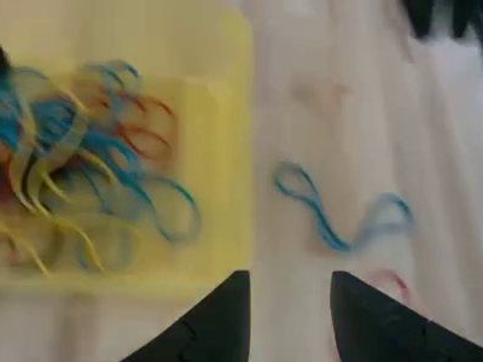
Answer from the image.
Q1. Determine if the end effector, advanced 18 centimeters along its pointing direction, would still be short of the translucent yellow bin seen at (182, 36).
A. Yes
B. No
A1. A

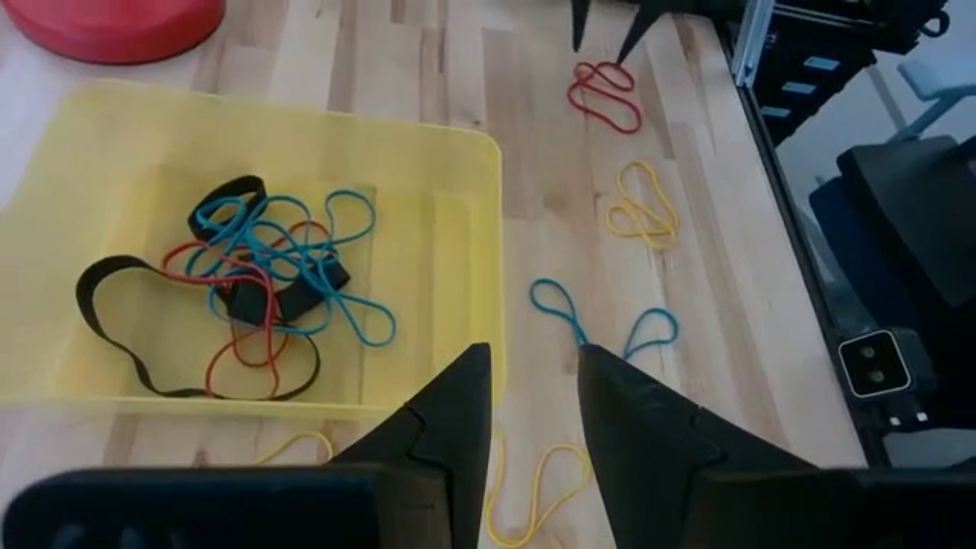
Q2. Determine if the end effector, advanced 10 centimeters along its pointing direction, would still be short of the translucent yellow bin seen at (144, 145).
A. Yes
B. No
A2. A

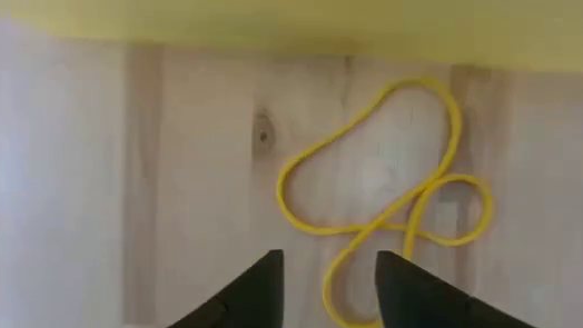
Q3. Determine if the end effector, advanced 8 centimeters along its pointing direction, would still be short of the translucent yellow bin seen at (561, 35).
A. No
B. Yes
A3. A

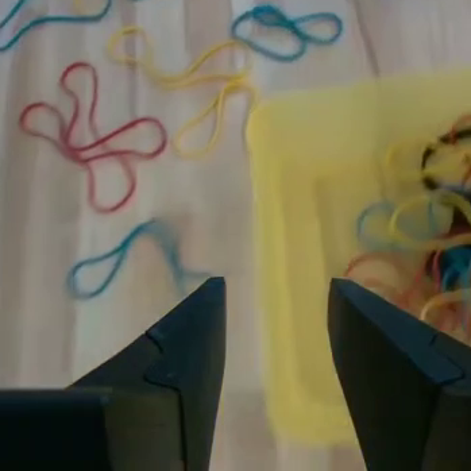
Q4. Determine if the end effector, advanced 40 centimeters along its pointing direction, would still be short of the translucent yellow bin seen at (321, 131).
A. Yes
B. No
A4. B

